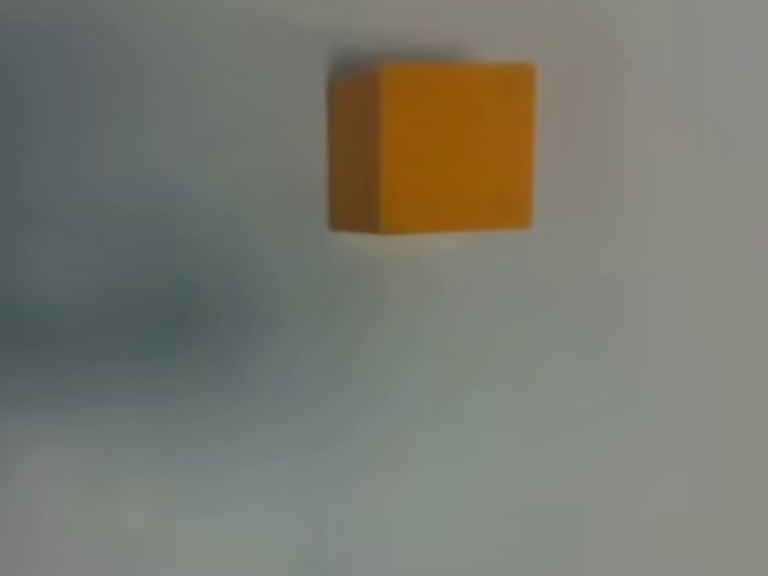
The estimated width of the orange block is 5.3cm.
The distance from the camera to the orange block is 27.1cm.
